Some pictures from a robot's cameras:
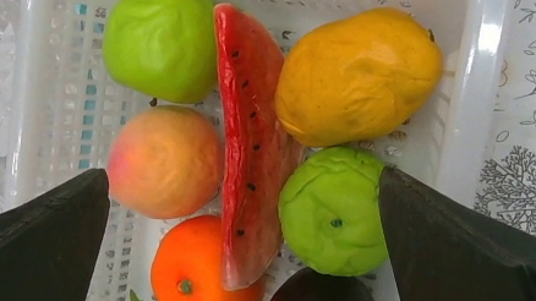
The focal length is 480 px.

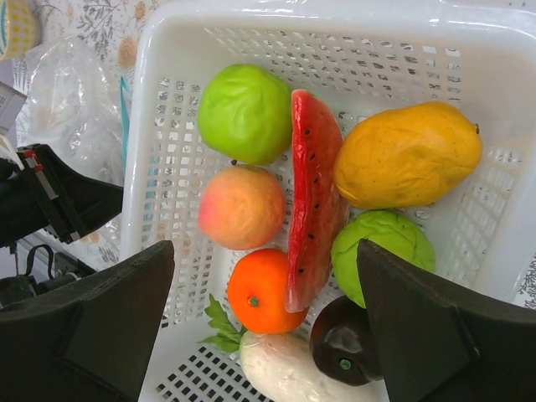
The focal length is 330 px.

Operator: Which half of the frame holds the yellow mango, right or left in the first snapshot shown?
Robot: right
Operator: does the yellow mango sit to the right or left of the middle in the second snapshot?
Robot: right
